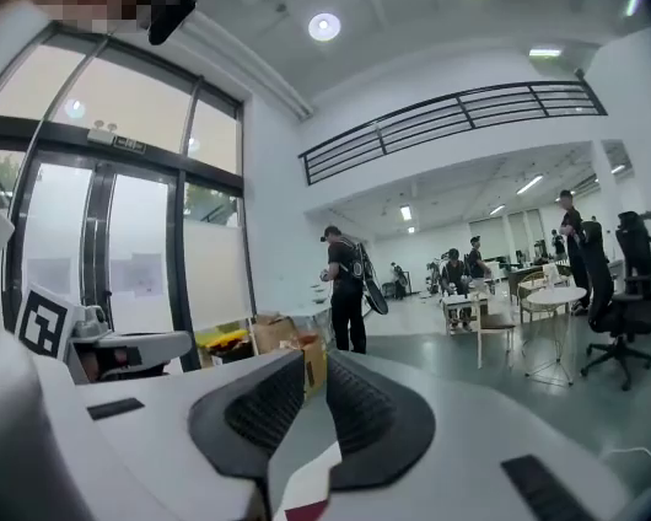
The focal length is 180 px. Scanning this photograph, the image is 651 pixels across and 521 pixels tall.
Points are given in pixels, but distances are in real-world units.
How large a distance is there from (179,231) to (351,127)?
11.535 feet

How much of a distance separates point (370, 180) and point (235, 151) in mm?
2303

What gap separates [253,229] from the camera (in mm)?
2472

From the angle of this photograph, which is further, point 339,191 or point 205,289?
point 339,191

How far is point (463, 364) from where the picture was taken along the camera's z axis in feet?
5.137

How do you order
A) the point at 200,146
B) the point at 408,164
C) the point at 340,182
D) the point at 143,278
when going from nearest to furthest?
the point at 143,278 < the point at 200,146 < the point at 408,164 < the point at 340,182

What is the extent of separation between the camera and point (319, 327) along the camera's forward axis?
278.3 cm

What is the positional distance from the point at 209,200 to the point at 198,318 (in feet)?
4.964

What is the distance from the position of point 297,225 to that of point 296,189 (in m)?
0.749

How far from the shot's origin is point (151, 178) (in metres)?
1.448

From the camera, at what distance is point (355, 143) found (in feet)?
10.445

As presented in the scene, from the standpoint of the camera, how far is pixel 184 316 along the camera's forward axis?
1.605m

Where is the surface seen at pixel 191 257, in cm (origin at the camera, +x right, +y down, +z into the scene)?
(-156.1, -3.5, 185.3)

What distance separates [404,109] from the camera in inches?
103.81

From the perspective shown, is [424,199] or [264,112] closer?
[264,112]

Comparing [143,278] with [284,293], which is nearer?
[143,278]

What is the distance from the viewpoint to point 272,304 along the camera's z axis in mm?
2435

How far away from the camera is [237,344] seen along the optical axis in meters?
1.909

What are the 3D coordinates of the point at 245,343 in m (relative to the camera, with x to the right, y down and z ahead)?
(-0.905, 0.946, 1.888)

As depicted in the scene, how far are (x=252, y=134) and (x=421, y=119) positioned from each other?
289.6 cm

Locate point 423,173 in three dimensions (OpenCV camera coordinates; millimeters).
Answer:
(1503, -1318, 2520)

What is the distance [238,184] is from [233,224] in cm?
61.1

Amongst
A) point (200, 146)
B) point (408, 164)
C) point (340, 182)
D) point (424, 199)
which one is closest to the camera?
point (200, 146)
